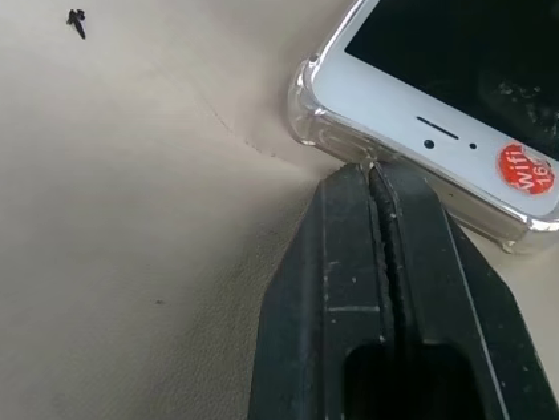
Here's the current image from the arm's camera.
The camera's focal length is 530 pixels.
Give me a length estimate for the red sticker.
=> 12 millimeters
